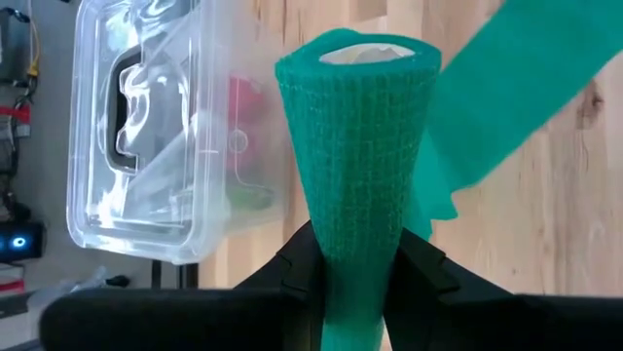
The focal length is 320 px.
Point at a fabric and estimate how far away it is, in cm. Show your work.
Pixel: (532, 58)
Edges: (456, 56), (532, 131)
Span in pixels = √((532 − 456)² + (131 − 56)²) = 107 px
True span ≈ 10.1 cm
Depth = focal length × true span / span in pixels = 320 × 10.1 / 107 = 30.2 cm
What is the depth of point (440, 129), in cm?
31.3
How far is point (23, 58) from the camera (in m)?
2.522
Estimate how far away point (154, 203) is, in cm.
27.0
